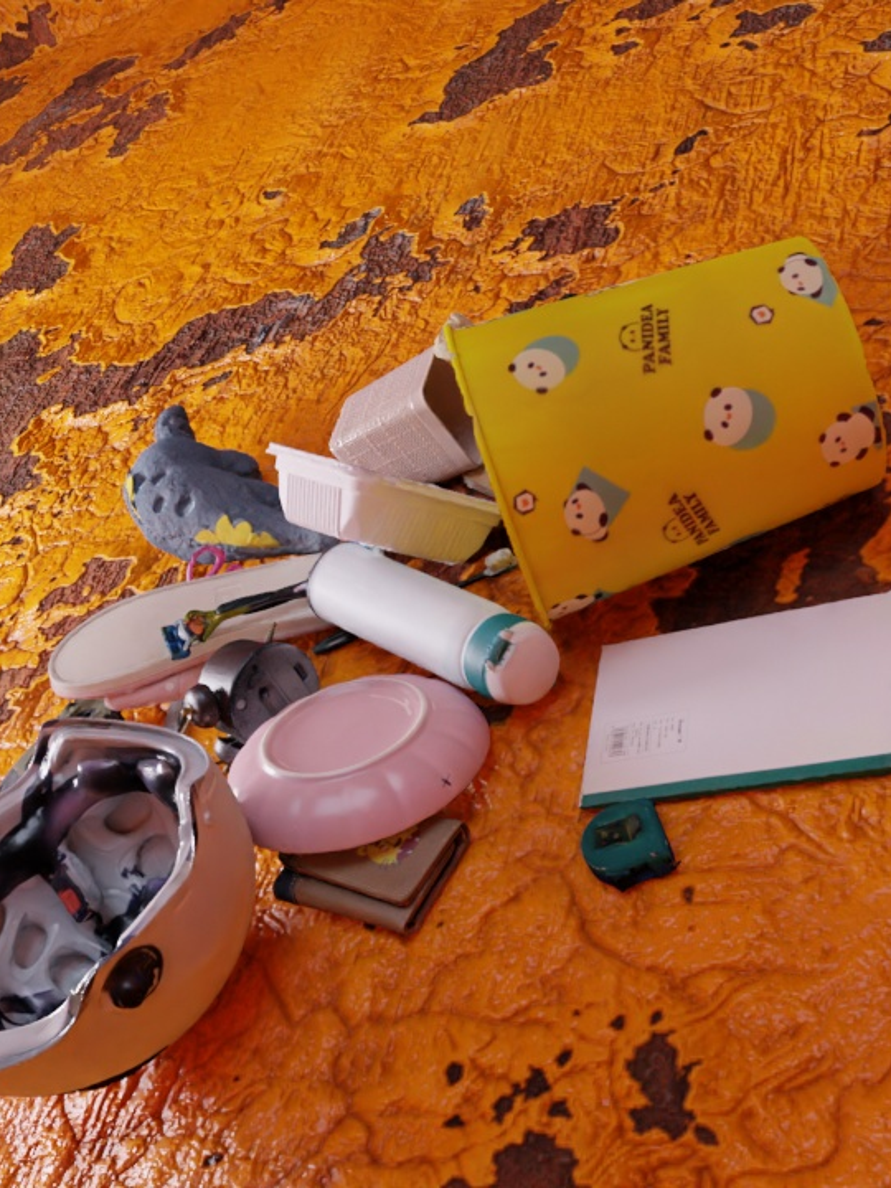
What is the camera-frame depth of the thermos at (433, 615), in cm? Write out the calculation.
Edges: (314, 566), (554, 682)
True size parallel to the image plane: about 19.6 cm
Apparent size = sqrt((554 - 314)^2 + (682 - 566)^2) = 267 px
Focal length: about 1510 px
Depth = focal length * true size / apparent size = 1510 * 19.6 / 267 = 110.8 cm
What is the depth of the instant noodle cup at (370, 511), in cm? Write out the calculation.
Edges: (268, 452), (501, 514)
True size parallel to the image plane: about 19.1 cm
Apparent size = sqrt((501 - 268)^2 + (514 - 452)^2) = 241 px
Depth = focal length * true size / apparent size = 1510 * 19.1 / 241 = 119.7 cm
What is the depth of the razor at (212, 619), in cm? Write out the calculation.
Edges: (168, 651), (301, 581)
True size parallel to the image plane: about 12.0 cm
Apparent size = sqrt((301 - 168)^2 + (651 - 581)^2) = 150 px
Depth = focal length * true size / apparent size = 1510 * 12.0 / 150 = 120.8 cm
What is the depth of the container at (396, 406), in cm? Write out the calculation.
Edges: (330, 451), (464, 405)
True size parallel to the image plane: about 12.4 cm
Apparent size = sqrt((464 - 330)^2 + (451 - 405)^2) = 142 px
Depth = focal length * true size / apparent size = 1510 * 12.4 / 142 = 131.9 cm
